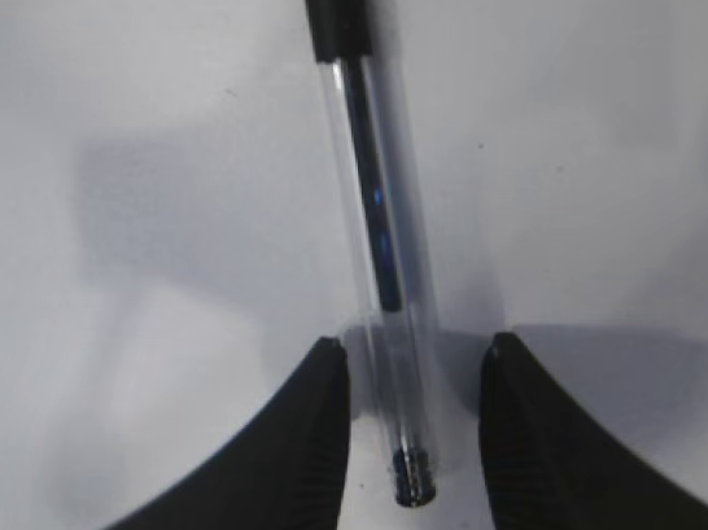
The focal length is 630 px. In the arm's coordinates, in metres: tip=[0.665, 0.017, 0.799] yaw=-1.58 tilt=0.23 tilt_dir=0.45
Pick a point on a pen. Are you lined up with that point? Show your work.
Pen: at (375, 213)
Going straight down, the gripper lands at: (411, 353)
Gap right in the image ≈ -0.007 m
Gap up in the image ≈ 0.027 m
Image right, in the arm's axes = (cos(yaw), sin(yaw)) = (cos(-1.58), sin(-1.58)) = (-0.009, -1.000)
Image up, in the arm's axes = (-sin(yaw), cos(yaw)) = (1.000, -0.009)
Move = gap right × image right + gap up × image up = -0.007 × (-0.009, -1.000) + 0.027 × (1.000, -0.009) = (0.027, 0.007) m
Target = tip + move = (0.665, 0.017) + (0.027, 0.007) = (0.692, 0.024) m
Distance to move = √(0.027² + 0.007²) = 0.028 m
Lined up (within 0.02 m)? 0.028 ≥ 0.02, so no
